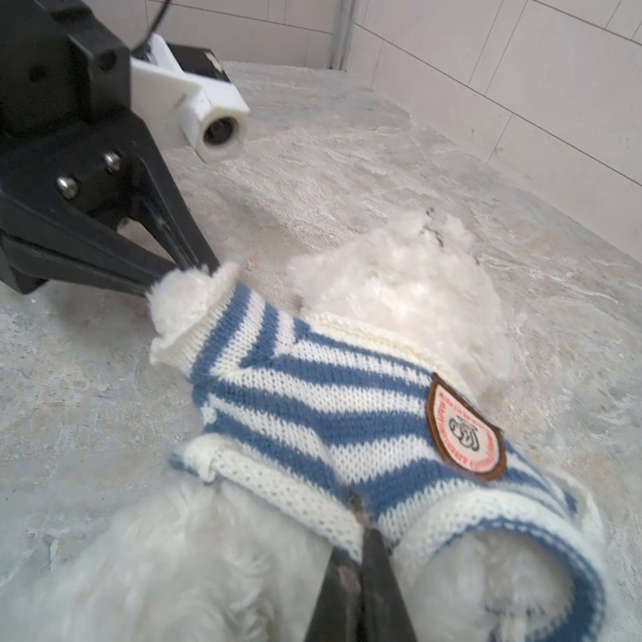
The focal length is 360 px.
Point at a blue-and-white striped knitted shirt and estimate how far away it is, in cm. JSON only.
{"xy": [311, 397], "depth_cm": 11.5}
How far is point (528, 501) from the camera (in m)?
0.091
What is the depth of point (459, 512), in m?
0.087
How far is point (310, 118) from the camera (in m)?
0.518
